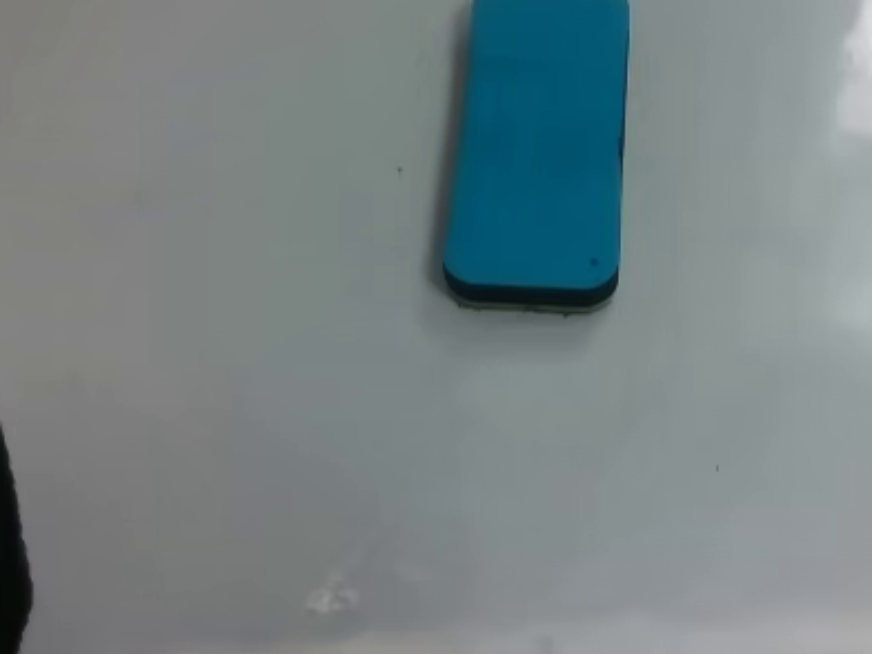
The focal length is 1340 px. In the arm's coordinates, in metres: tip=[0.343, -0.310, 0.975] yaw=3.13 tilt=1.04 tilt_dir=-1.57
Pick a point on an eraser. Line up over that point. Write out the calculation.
Eraser: pixel (534, 145)
Spot straight below the gripper: below the image
Gap right in the image: about -0.010 m
Gap up in the image: about 0.203 m
Image right, in the arm's axes = (cos(yaw), sin(yaw)) = (cos(3.13), sin(3.13)) = (-1.000, 0.012)
Image up, in the arm's axes = (-sin(yaw), cos(yaw)) = (-0.012, -1.000)
Move = gap right * image right + gap up * image up = -0.010 * (-1.000, 0.012) + 0.203 * (-0.012, -1.000) = (0.008, -0.203) m
Goal = tip + move = (0.343, -0.310) + (0.008, -0.203) = (0.351, -0.513) m
Distance to move = sqrt(0.008^2 + (-0.203)^2) = 0.203 m
Lined up to begin with (within 0.02 m)? 0.203 >= 0.02, so no
